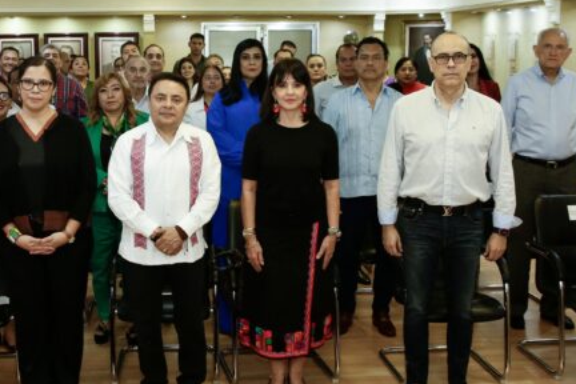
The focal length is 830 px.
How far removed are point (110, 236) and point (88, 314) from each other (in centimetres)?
103

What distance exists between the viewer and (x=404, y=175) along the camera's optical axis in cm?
389

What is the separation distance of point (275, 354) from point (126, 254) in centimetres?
84

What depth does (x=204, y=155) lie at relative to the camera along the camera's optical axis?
375 centimetres

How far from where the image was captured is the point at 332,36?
13443 millimetres

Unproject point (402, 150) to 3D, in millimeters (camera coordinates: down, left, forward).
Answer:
(-192, -518, 3861)

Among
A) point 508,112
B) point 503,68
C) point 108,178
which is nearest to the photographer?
point 108,178

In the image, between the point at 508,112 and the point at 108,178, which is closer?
the point at 108,178

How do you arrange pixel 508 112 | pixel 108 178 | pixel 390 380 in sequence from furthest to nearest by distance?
pixel 508 112 > pixel 390 380 > pixel 108 178

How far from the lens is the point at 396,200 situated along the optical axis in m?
3.92

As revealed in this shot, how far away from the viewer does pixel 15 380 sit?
4.34 m

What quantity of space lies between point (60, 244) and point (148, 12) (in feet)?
29.6

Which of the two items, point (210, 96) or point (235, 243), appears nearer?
point (235, 243)

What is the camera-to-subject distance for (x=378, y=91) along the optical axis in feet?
16.2

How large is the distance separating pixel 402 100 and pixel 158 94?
43.1 inches

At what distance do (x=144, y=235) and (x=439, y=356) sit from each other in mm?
2083

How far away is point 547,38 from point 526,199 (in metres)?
0.99

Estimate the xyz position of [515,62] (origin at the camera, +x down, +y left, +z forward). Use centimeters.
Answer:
(-171, -297, 1121)

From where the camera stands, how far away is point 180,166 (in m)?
3.68

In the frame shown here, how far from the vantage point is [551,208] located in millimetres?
4736

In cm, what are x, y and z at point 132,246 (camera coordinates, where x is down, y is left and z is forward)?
(24, 69, 368)

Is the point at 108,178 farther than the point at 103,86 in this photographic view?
No

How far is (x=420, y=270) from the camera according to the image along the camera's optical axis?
3.87 meters
